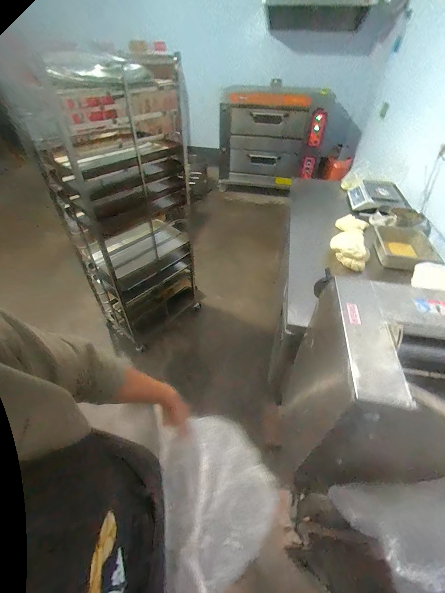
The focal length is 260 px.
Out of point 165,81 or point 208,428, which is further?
point 165,81

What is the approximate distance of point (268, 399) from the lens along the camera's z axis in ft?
5.194

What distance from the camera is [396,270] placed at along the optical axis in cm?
134.9

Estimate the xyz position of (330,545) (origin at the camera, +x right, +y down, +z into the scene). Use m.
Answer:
(0.503, 1.159, 1.204)

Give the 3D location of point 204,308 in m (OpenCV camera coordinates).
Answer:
(-0.144, 0.098, 2.092)

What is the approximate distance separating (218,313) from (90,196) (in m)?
1.175

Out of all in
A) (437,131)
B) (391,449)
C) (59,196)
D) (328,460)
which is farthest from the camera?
(437,131)

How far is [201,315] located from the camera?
2.079 m

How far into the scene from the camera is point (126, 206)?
1.476 meters

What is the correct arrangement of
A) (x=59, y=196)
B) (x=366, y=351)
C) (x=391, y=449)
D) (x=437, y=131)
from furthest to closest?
(x=437, y=131) > (x=59, y=196) > (x=391, y=449) > (x=366, y=351)

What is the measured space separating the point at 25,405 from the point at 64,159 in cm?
134.2

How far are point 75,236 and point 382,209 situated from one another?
203.3 centimetres

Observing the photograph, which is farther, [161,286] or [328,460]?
[161,286]

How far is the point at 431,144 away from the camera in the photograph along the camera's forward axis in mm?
1734

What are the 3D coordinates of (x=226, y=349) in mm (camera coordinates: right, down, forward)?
(29, 386, 1899)

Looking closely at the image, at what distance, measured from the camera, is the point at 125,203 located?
4.764 ft

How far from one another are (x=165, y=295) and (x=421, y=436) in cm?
161.7

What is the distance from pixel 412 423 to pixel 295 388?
852 millimetres

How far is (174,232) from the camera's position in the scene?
5.895 ft

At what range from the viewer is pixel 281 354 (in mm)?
1681

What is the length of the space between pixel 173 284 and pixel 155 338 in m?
0.458

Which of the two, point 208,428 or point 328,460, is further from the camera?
point 328,460

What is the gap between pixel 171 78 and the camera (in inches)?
48.58
